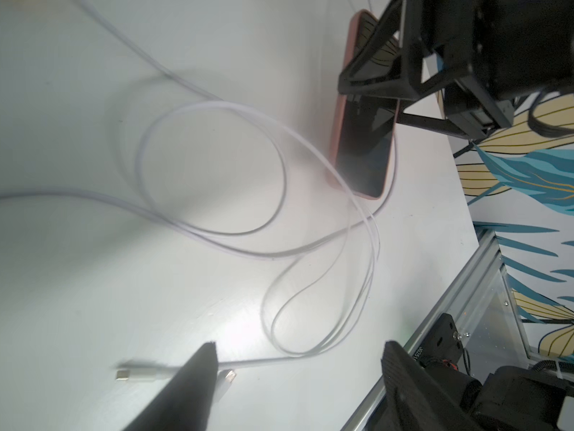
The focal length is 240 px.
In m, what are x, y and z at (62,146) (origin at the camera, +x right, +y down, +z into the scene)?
(-0.150, -0.043, 0.169)

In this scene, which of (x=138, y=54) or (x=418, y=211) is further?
(x=418, y=211)

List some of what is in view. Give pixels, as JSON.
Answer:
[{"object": "white charging cable", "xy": [212, 106]}]

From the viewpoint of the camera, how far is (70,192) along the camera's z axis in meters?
0.169

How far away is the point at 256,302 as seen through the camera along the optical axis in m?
0.224

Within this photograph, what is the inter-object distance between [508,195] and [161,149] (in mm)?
540

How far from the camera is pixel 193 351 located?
0.198 metres

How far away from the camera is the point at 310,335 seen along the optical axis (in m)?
0.249

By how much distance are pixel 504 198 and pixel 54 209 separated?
603 millimetres

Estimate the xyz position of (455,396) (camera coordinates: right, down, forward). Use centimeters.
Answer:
(19.1, 19.1, 26.3)

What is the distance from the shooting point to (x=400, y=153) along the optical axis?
1.096ft

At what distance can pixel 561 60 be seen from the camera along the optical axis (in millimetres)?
109

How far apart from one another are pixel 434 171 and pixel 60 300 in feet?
1.477

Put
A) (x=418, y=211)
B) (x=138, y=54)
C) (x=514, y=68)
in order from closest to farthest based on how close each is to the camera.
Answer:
(x=514, y=68) < (x=138, y=54) < (x=418, y=211)

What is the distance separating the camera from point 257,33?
24.0 centimetres

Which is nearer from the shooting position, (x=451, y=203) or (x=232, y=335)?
(x=232, y=335)

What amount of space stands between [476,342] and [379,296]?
0.814 feet

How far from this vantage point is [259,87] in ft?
0.781
